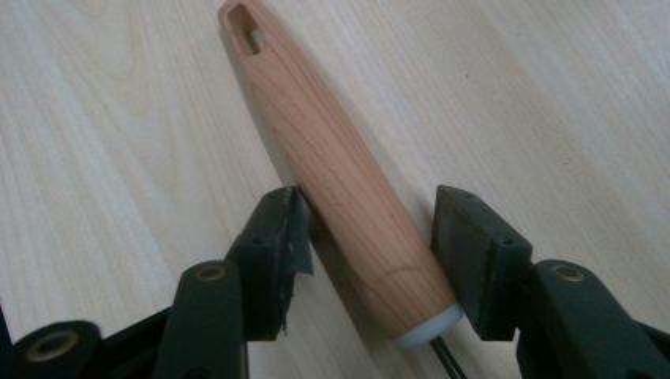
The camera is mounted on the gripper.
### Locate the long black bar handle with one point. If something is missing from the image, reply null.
null

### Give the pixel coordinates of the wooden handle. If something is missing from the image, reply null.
(340, 180)

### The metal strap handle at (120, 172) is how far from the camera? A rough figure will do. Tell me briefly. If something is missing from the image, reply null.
null

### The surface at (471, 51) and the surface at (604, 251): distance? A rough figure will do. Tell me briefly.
About 8 centimetres.

